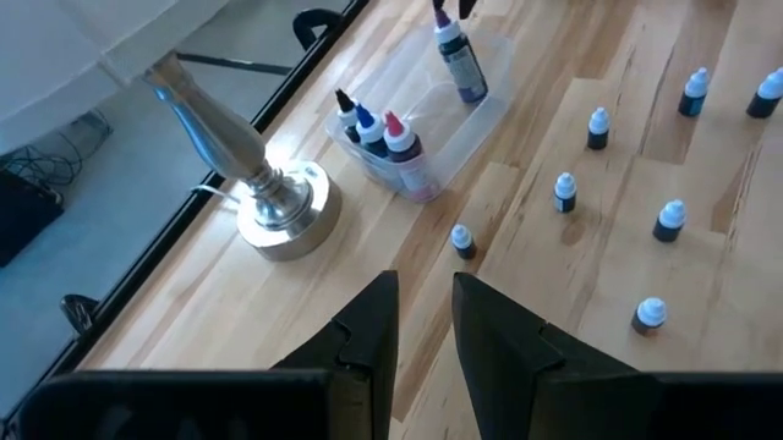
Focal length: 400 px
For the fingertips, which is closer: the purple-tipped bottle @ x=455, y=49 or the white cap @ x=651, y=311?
The white cap
